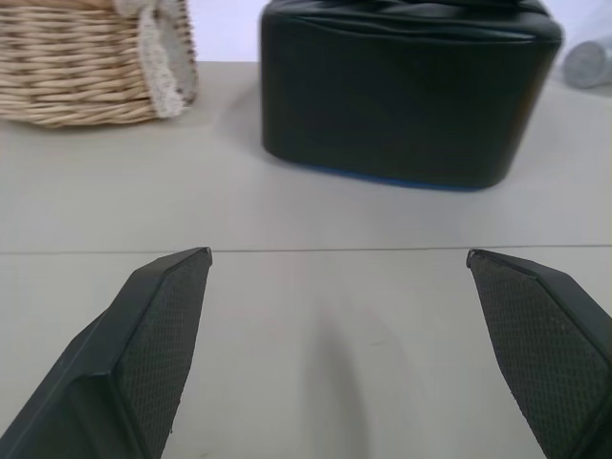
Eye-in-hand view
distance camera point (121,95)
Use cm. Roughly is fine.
It's about 34 centimeters away.
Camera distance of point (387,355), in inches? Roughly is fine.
6 inches, roughly.
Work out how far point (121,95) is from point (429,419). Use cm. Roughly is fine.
My estimate is 35 centimeters.
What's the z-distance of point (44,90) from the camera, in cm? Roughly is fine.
Somewhere near 32 centimeters.
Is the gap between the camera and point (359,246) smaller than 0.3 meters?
yes
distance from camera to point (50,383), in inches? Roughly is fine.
Point (50,383) sits about 2 inches away.
